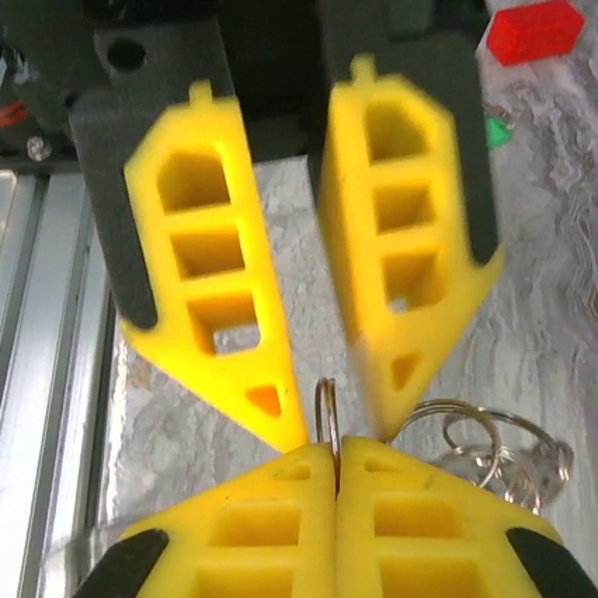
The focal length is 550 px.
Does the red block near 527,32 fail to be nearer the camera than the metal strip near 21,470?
yes
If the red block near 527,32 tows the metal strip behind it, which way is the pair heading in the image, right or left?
right
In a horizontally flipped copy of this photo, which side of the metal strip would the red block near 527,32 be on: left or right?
left
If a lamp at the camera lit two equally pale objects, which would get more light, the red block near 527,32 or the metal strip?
the metal strip
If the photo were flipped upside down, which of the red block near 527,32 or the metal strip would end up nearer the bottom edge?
the red block
